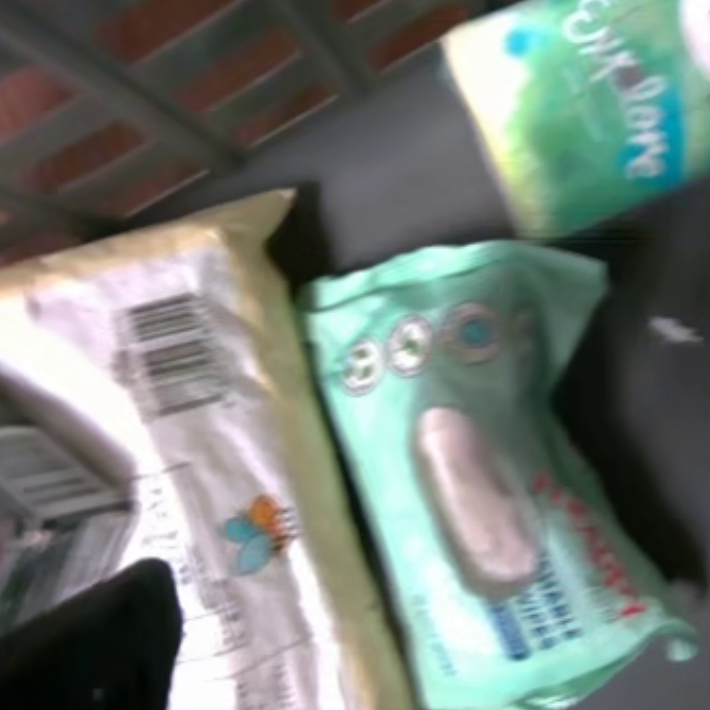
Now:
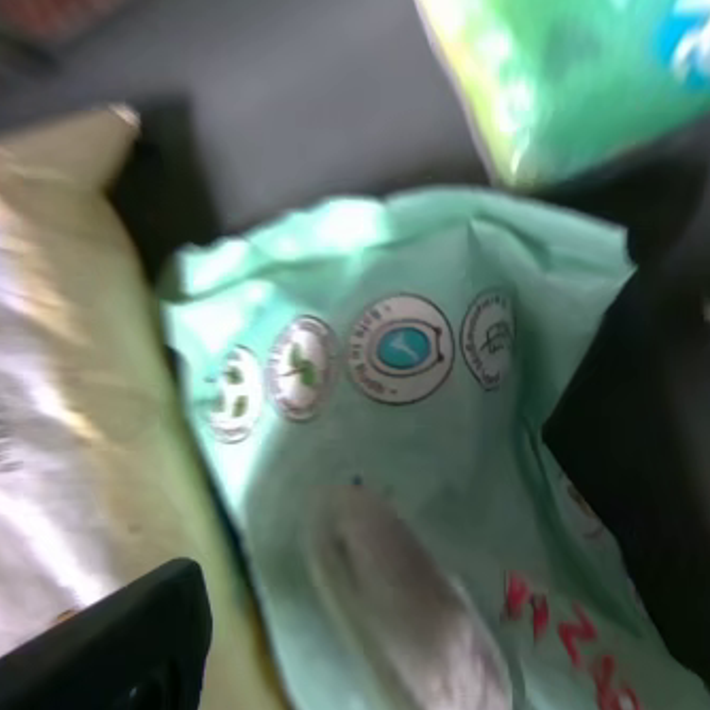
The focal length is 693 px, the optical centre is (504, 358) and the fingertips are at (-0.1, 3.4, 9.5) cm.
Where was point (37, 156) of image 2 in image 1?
[243, 219]
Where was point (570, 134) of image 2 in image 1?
[572, 210]
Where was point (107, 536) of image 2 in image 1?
[280, 453]
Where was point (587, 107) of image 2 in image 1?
[580, 195]
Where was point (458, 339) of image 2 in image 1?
[505, 328]
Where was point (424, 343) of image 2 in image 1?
[486, 329]
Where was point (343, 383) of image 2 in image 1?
[437, 352]
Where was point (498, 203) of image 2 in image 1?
[528, 249]
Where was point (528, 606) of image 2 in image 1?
[547, 489]
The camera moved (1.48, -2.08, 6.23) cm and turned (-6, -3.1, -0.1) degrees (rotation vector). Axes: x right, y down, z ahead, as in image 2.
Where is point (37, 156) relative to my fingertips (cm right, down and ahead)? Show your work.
Same point in image 1: (243, 219)
Lens distortion: small
Without the rotation = (243, 219) rotated by (6, 3.1, 0.1) degrees = (279, 145)
Disparity in x = 279 - 37 = 242 px
Pixels from centre = 279 - 504 = -225 px
Depth = (focal length * move right - pixels from centre * move ahead) / disparity = (693 * 1.48 - (-225) * 6.23) / 242 = (1025.64 - (-1401.75)) / 242 = 2427.39 / 242 = 10.0 cm
Right of the camera = (x - centre x) * depth / focal length = (37 - 504) * 10.0 / 693 = -6.7 cm
Down from the camera = (y - centre y) * depth / focal length = (156 - 358) * 10.0 / 693 = -2.9 cm
From the fingertips = (right, down, depth) - fingertips = (-6.7, -2.9, 10.0) - (-0.1, 3.4, 9.5) = (-6.6, -6.3, 0.5) cm
Would the fingertips close on that exact spot? no
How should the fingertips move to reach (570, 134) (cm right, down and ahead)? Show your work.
Same point in image 1: (572, 210)
Lens distortion: small
Without the rotation = (572, 210) rotated by (6, 3.1, 0.1) degrees = (613, 131)
Disparity in x = 613 - 570 = 43 px
Pixels from centre = 613 - 504 = 109 px
Depth = (focal length * move right - pixels from centre * move ahead) / disparity = (693 * 1.48 - 109 * 6.23) / 43 = (1025.64 - 679.07) / 43 = 346.57 / 43 = 8.1 cm
Right of the camera = (x - centre x) * depth / focal length = (570 - 504) * 8.1 / 693 = 0.8 cm
Down from the camera = (y - centre y) * depth / focal length = (134 - 358) * 8.1 / 693 = -2.6 cm
From the fingertips = (right, down, depth) - fingertips = (0.8, -2.6, 8.1) - (-0.1, 3.4, 9.5) = (0.9, -6.0, -1.4) cm
Would the fingertips close on that exact spot? no
